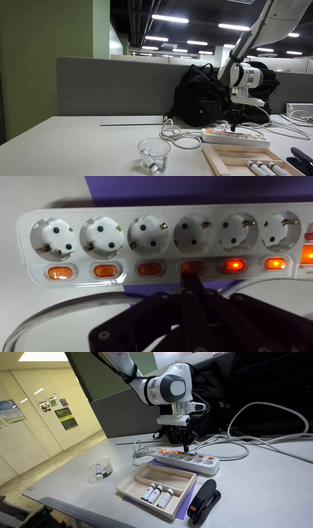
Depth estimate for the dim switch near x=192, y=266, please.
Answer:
17.6 centimeters.
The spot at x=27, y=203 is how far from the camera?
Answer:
18.5 centimeters.
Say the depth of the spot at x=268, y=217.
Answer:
16.7 centimeters.
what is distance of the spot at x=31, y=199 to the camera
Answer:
18.4 centimeters.
